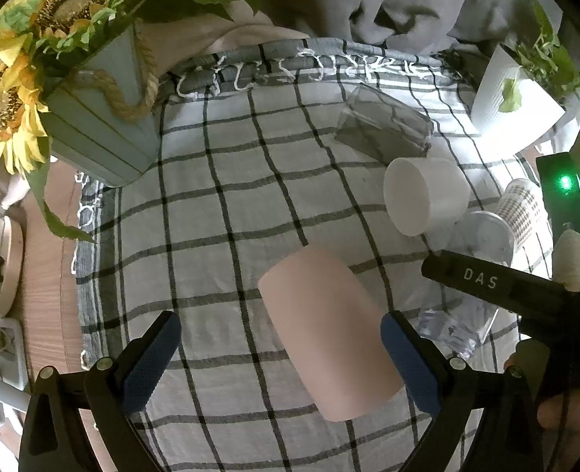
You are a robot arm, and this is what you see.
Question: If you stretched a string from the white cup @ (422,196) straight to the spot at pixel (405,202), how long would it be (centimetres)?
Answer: About 2.5 cm.

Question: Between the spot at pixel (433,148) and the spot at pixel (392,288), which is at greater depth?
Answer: The spot at pixel (433,148).

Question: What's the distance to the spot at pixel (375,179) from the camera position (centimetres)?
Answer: About 24.4 cm.

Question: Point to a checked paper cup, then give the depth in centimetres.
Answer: Checked paper cup not visible.

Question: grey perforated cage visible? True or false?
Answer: False.

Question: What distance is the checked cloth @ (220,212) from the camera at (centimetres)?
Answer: About 22.8 cm.

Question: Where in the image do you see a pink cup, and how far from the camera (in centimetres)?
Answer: (329,331), 13.1 cm

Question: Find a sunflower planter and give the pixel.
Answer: (98,125)

